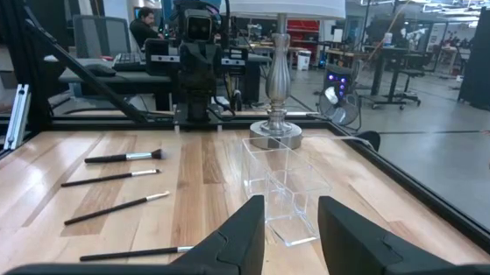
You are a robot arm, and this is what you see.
Q: How much should the hand move up or down, in its own frame, to line up with the thin black brush handle at (87, 216)?
[a] down by 6.1 inches [b] up by 6.1 inches
A: [a]
Q: Should the TCP slide left or right to align with the thin black brush handle at (87, 216)?
[a] left [b] right
A: [a]
Q: Robot, how far forward along the tool axis is the thin black brush handle at (87, 216) from your fingertips?
[a] 5.0 inches [b] 9.0 inches [c] 16.2 inches
A: [b]
